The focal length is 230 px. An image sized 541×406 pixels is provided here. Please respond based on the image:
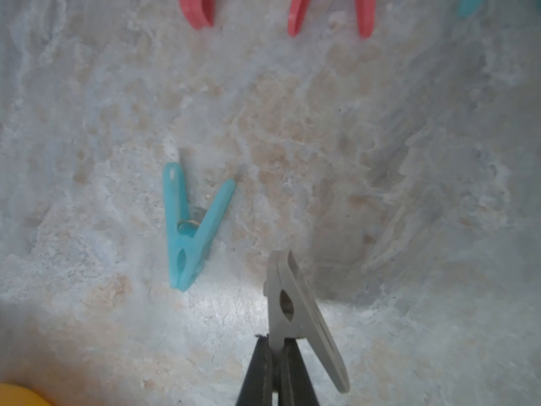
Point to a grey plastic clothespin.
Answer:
(306,316)

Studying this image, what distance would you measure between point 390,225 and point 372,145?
33 millimetres

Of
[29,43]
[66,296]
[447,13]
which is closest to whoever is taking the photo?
[447,13]

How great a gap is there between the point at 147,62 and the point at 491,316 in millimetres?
187

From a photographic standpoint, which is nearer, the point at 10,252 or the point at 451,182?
the point at 451,182

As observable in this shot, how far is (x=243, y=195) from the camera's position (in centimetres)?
10.8

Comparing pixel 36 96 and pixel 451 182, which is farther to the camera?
pixel 36 96

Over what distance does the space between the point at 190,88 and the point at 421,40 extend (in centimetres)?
9.5

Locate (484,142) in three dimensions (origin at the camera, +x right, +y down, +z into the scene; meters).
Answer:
(0.083, -0.022, 0.087)

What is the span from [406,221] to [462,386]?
0.083 m

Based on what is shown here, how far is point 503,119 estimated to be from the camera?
0.085 m

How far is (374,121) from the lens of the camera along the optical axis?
0.093m

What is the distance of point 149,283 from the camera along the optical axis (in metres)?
0.127

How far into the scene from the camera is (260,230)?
109 millimetres

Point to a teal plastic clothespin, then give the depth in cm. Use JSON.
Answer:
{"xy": [184, 243], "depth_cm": 10.5}

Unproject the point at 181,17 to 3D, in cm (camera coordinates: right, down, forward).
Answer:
(-3.8, -7.3, 10.0)

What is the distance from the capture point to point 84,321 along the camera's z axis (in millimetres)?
142

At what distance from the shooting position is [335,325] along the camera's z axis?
11.1 cm

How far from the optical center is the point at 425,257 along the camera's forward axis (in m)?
0.098
